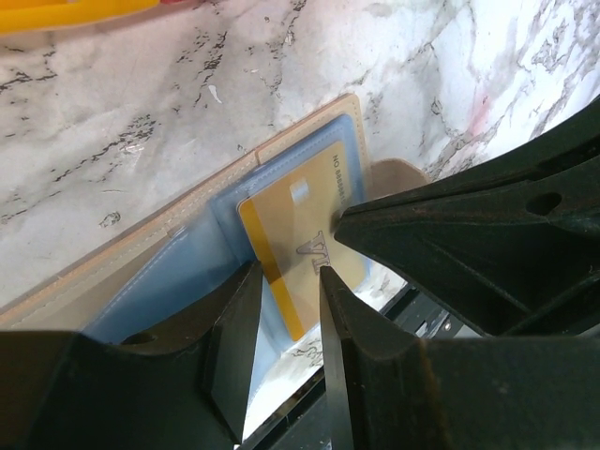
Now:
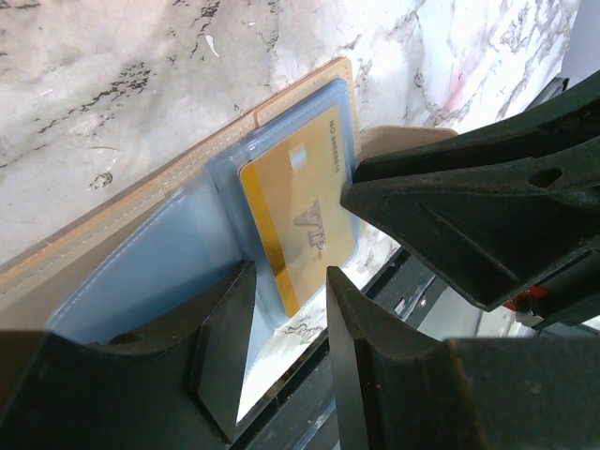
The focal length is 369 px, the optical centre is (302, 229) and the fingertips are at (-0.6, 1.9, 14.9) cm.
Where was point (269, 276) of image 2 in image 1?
[272, 302]
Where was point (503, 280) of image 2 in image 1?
[513, 311]
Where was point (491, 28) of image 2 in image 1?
[520, 50]
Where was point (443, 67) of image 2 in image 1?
[464, 92]
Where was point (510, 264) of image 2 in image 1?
[518, 295]
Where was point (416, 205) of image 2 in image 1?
[412, 236]
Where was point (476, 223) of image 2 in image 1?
[477, 252]
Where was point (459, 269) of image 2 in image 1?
[464, 299]
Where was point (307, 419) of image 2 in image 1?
[319, 440]
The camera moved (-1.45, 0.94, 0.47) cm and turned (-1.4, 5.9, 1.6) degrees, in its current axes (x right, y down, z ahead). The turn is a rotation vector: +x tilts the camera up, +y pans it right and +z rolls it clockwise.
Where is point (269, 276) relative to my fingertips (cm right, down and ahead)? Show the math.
In image 1: (272, 302)
Lens distortion: small
Corrected for the turn = (272, 302) rotated by (1.4, -5.9, -1.6) degrees = (235, 295)
Parallax in x = 235 - 269 = -34 px
Pixels from centre = 235 - 302 = -67 px
Depth = (focal length * move right - pixels from centre * move ahead) / parallax = (369 * (-1.45) - (-67) * 0.47) / (-34) = (-535.05 - (-31.49)) / (-34) = -503.56 / (-34) = 14.8 cm
Right of the camera = (x - centre x) * depth / focal length = (269 - 302) * 14.8 / 369 = -1.3 cm
Down from the camera = (y - centre y) * depth / focal length = (276 - 229) * 14.8 / 369 = 1.9 cm
Offset = (right, down, depth) - fingertips = (-1.3, 1.9, 14.8) - (-0.6, 1.9, 14.9) = (-0.7, 0.0, -0.1) cm
Between the fingers? yes
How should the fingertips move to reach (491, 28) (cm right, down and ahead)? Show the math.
In image 1: (520, 50)
Lens distortion: small
Corrected for the turn = (520, 50) rotated by (1.4, -5.9, -1.6) degrees = (469, 43)
Parallax in x = 469 - 491 = -22 px
Pixels from centre = 469 - 302 = 167 px
Depth = (focal length * move right - pixels from centre * move ahead) / parallax = (369 * (-1.45) - 167 * 0.47) / (-22) = (-535.05 - 78.49) / (-22) = -613.54 / (-22) = 27.9 cm
Right of the camera ≈ 14.5 cm
Down from the camera ≈ -15.4 cm
Offset = (right, down, depth) - fingertips = (14.5, -15.4, 27.9) - (-0.6, 1.9, 14.9) = (15.1, -17.3, 13.0) cm
Between the fingers? no
